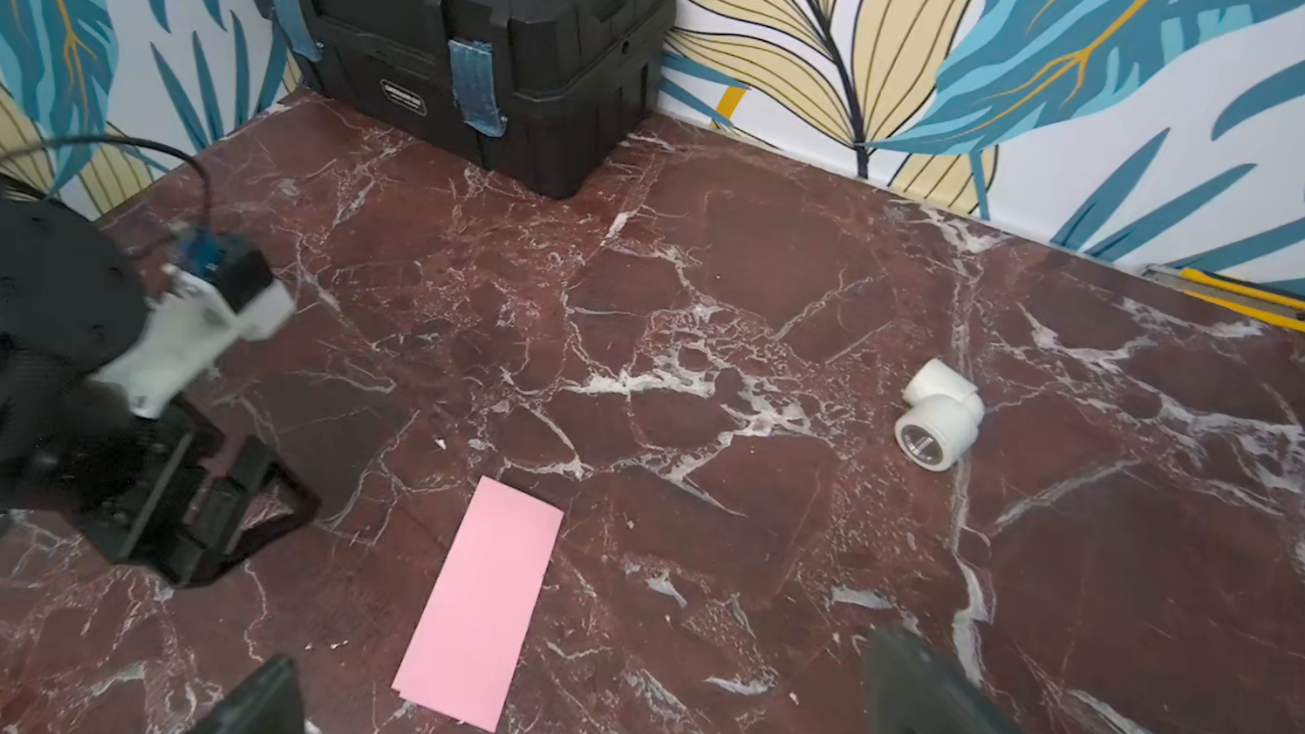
[request] Determine whether the paper is narrower than 10 centimeters. Return a boolean.
[reply] true
[request] Tell me the distance between the camera and the paper. Give it in centimetres. Answer in a sentence.
[reply] The camera is 36.1 centimeters from the paper.
